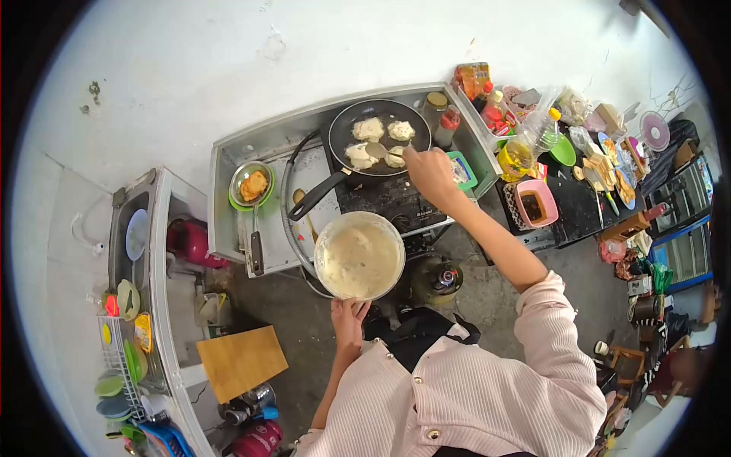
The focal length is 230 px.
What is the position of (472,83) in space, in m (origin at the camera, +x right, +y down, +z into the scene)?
(0.347, -0.518, 0.624)

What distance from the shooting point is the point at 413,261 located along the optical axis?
1.218 metres

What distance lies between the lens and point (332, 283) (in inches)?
19.81

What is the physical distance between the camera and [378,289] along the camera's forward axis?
1.637 feet

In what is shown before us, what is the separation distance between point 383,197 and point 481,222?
288 mm

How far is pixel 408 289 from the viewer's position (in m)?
1.245

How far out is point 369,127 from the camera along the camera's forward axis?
0.587 m

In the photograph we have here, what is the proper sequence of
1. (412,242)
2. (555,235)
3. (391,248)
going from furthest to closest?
(412,242) > (555,235) > (391,248)

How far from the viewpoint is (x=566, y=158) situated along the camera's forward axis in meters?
0.609

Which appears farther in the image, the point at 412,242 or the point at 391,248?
the point at 412,242

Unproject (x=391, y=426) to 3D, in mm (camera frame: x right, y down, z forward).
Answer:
(21, 189, 173)

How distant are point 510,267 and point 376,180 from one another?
386 millimetres

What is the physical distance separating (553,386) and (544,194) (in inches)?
25.89

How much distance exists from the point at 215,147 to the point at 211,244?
330mm

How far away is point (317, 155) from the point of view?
759mm

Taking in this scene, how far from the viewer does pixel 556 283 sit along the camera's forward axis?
0.868ft

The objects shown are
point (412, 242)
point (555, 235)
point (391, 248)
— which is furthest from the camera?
point (412, 242)

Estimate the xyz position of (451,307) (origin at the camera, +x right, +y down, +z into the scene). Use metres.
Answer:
(0.483, 0.433, 1.294)

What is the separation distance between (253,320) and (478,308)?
1.404 metres

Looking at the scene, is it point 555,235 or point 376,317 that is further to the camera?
point 376,317

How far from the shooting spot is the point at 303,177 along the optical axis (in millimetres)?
730

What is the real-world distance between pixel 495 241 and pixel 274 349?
124.0cm
